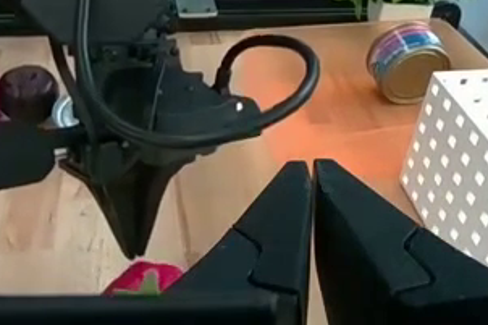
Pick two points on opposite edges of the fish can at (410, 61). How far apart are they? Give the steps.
Actual size ≈ 7.7 cm
Edges: (376, 81), (440, 44)
Size in pixels = sqrt((440 - 376)^2 + (81 - 44)^2) = 74 px
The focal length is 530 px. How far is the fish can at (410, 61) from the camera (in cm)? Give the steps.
Depth = focal length * actual size / size in pixels = 530 * 7.7 / 74 = 55.1 cm
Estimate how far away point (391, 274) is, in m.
0.062
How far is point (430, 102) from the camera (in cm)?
42.7
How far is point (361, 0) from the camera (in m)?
0.656
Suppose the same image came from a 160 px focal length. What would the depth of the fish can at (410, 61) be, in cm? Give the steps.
Depth = focal length * actual size / size in pixels = 160 * 7.7 / 74 = 16.6 cm
